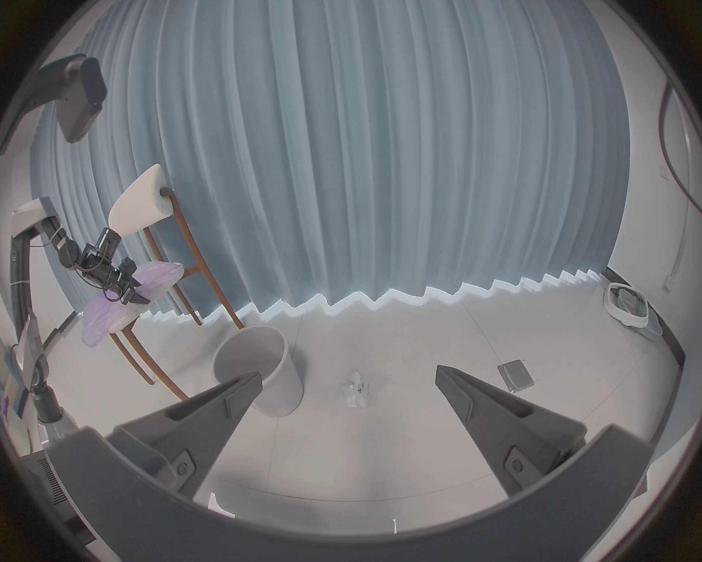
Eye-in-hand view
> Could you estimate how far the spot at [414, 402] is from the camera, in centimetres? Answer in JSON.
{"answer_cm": 51.1}
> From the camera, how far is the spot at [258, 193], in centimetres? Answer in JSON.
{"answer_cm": 59.9}
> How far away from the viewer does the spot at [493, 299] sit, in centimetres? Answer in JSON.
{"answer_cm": 84.7}
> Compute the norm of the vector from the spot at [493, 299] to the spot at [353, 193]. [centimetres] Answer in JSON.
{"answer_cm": 87.7}
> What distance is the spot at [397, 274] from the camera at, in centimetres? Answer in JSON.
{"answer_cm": 89.6}
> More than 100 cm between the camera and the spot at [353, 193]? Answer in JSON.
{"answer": false}
